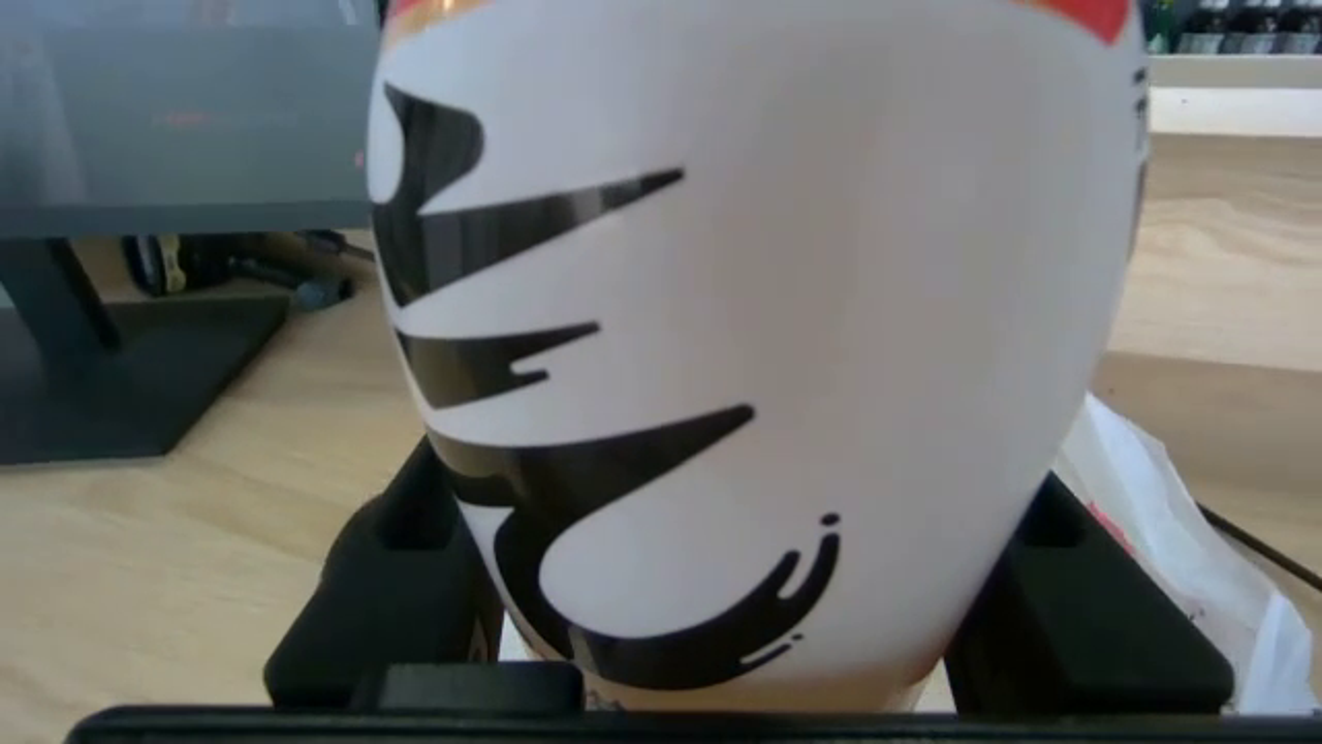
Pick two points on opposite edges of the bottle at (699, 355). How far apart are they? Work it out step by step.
Real size ≈ 6.8 cm
Opposite edges: (401, 355), (1099, 355)
Size in pixels = 1099 - 401 = 698 px
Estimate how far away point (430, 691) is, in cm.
6.2
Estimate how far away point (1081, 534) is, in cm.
8.2
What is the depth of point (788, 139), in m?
0.050
